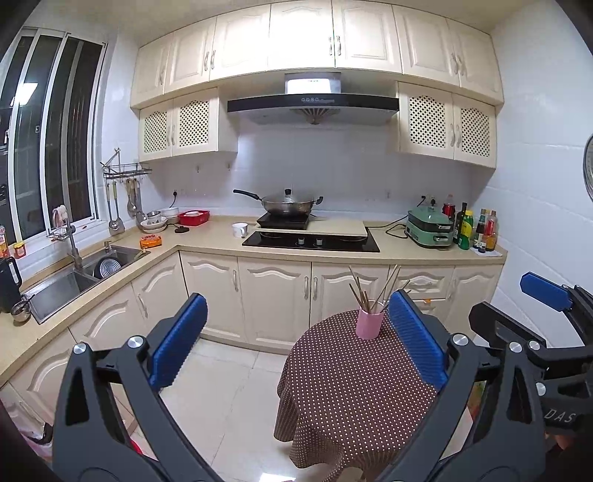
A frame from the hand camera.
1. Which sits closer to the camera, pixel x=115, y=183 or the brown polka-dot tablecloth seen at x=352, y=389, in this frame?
The brown polka-dot tablecloth seen at x=352, y=389
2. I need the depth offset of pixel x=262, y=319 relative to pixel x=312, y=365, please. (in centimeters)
74.1 cm
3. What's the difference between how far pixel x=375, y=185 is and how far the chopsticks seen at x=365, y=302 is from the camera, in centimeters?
90.2 cm
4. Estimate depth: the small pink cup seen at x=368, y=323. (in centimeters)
63.5 cm
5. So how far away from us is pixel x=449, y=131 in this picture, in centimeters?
106.1 cm
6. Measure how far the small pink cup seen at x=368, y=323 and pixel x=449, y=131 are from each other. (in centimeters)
119.1 cm
